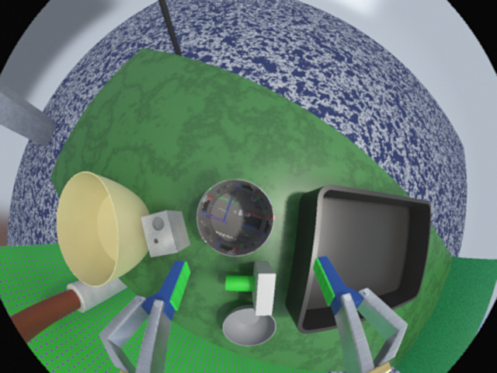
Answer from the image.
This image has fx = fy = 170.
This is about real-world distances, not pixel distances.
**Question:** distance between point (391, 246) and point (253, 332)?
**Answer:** Roughly 373 millimeters.

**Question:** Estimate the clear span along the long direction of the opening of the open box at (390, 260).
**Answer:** Roughly 341 millimeters.

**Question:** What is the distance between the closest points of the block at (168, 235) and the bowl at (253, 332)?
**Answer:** Roughly 137 millimeters.

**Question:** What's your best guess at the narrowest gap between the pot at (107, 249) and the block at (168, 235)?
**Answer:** Roughly 10 millimeters.

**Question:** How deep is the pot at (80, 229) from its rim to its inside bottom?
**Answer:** Roughly 112 millimeters.

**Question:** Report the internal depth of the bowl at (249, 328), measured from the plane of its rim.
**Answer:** Roughly 41 millimeters.

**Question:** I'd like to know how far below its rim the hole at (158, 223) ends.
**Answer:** Roughly 9 millimeters.

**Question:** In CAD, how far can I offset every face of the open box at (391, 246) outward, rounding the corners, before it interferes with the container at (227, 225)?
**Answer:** Roughly 65 millimeters.

